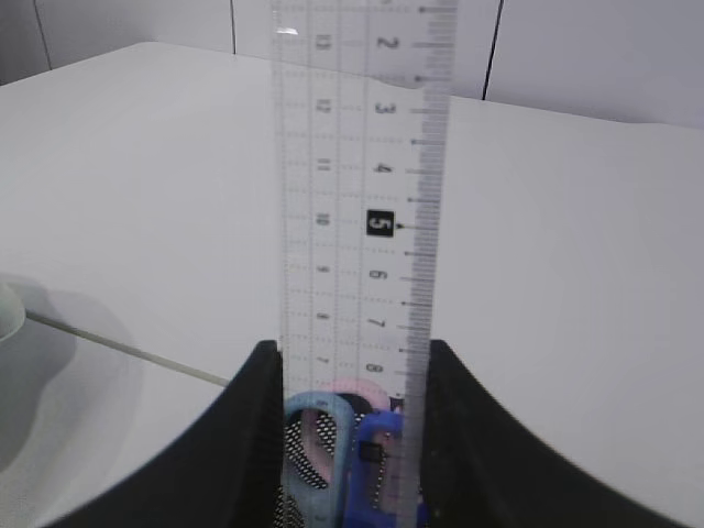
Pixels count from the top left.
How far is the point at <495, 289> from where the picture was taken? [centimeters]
About 38 cm.
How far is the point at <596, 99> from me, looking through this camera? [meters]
Looks like 0.70 m.
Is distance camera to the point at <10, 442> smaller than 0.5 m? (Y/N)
Y.
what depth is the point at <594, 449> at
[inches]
I'd say 11 in.
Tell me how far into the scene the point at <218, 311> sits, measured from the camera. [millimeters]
Somewhere near 349 mm.
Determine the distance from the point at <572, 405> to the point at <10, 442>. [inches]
Just about 11 in.
